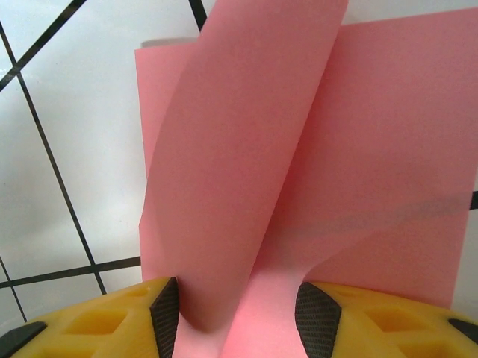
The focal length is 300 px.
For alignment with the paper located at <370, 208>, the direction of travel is right.
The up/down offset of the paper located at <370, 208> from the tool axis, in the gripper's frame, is 36 millimeters up.
